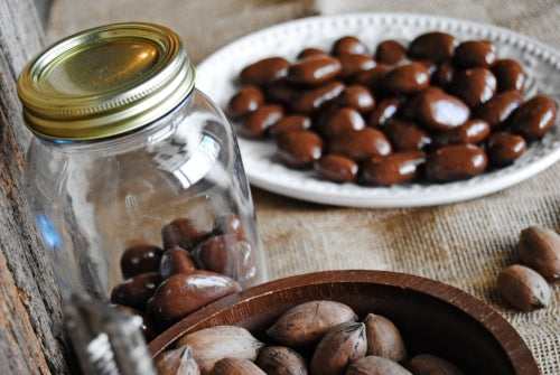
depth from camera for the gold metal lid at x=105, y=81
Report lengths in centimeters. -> 43.5 cm
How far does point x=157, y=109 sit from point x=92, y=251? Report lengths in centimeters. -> 9.2 cm
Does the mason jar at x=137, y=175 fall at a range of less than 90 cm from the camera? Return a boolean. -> true
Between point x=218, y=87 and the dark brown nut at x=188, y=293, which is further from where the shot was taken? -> point x=218, y=87
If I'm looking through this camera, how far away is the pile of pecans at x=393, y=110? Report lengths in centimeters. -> 64.2 cm
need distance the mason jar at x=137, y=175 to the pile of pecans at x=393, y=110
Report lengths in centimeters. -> 22.0 cm
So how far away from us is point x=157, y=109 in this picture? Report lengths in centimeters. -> 42.5 cm
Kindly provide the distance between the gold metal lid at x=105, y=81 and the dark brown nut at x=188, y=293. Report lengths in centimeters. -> 9.4 cm
